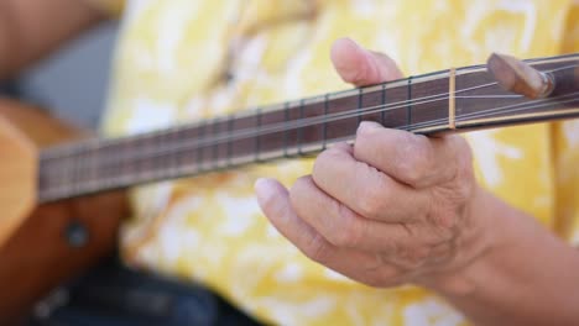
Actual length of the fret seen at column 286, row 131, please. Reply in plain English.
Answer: Roughly 3.0 cm at its longest.
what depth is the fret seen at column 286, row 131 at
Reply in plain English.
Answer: Maybe 60.2 cm.
